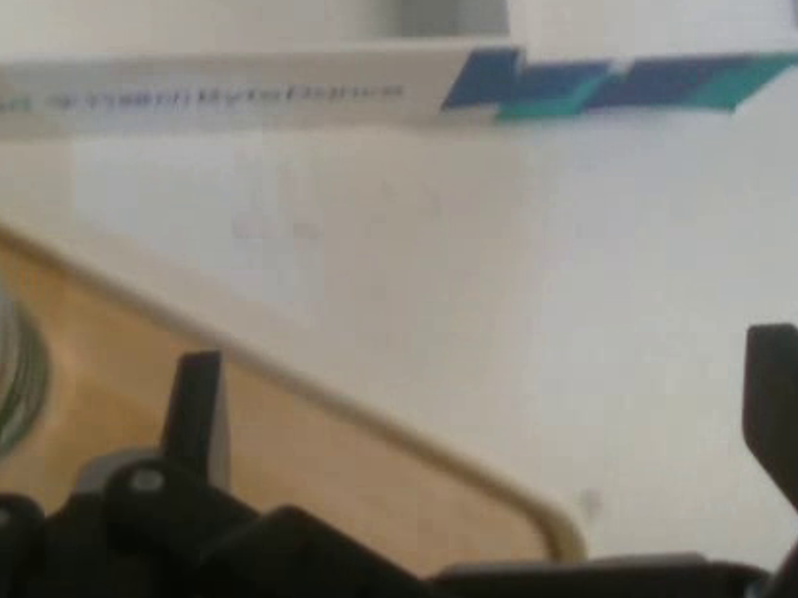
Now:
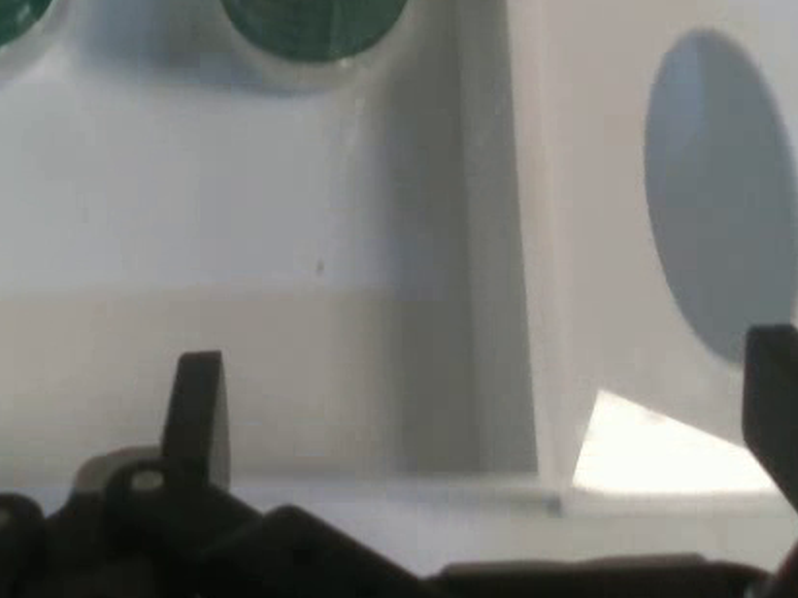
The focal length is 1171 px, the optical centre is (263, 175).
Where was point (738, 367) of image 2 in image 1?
out of view
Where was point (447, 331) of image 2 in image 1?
[436, 6]
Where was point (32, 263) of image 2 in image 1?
out of view
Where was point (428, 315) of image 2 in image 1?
out of view
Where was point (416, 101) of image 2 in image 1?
out of view
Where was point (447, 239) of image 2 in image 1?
out of view
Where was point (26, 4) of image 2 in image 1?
out of view
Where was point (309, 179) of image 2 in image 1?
out of view
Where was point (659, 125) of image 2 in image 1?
out of view
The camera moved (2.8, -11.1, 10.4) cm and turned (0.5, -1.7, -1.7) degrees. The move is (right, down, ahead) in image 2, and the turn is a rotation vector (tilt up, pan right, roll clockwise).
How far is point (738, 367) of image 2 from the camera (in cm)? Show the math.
Match in image 1: out of view, so can't triangulate
Depth by eye ≈ 30.0 cm
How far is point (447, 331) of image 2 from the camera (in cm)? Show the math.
Match in image 1: (436, 6)
Lens distortion: small
Without the rotation = (436, 6) rotated by (-0.5, 1.7, 1.7) degrees = (476, 21)
Shift in y = 21 - 331 = -310 px
Pixels from centre = 21 - 175 = -154 px
Depth = (focal length · move down - pixels from centre · move ahead) / shift = (1171 · (-11.1) - (-154) · 10.4) / (-310) = (-12998.1 - (-1601.6)) / (-310) = -11396.5 / (-310) = 36.8 cm
